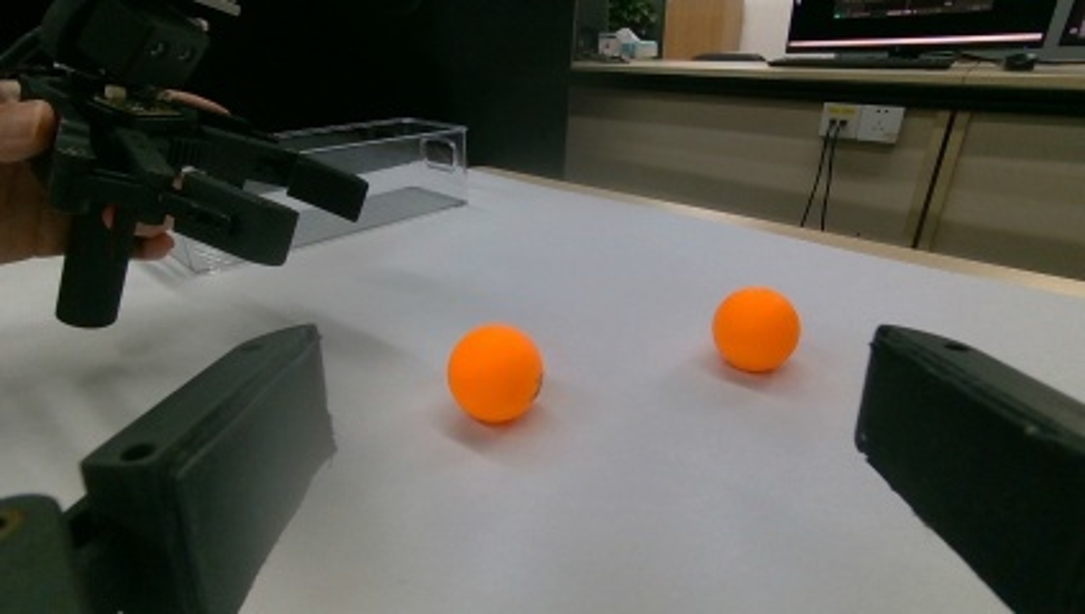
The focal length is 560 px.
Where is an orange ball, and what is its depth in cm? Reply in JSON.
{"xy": [495, 362], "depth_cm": 21.6}
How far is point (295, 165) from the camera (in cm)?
28.8
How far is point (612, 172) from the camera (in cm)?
189.4
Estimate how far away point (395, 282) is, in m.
0.375
